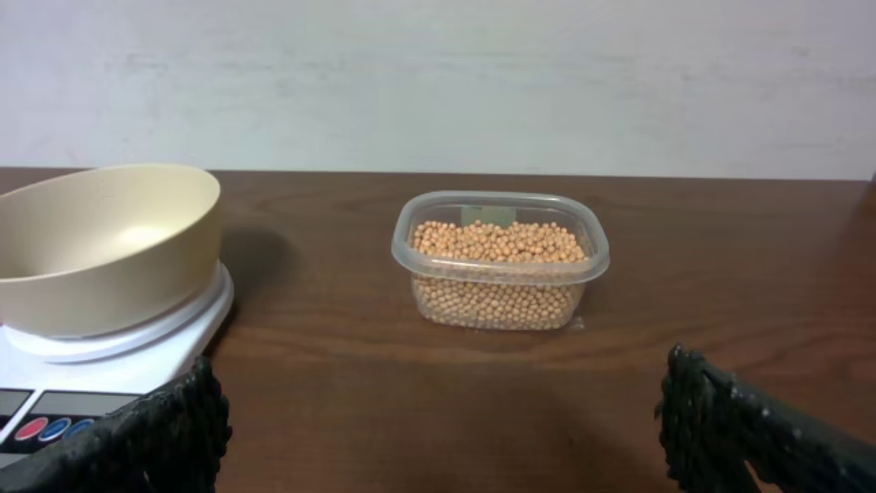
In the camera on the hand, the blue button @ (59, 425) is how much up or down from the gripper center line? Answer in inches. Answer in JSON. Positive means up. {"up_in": -5.0}
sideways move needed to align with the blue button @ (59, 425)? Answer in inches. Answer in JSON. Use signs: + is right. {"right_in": -8.5}
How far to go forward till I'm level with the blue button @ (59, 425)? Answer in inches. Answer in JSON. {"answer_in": 4.5}
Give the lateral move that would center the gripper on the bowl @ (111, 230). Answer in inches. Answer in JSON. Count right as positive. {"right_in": -10.8}
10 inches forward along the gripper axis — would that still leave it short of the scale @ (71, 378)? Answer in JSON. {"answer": false}
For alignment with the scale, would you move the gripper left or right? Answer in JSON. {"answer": "left"}
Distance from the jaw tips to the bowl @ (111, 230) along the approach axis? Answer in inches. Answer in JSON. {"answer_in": 10.6}
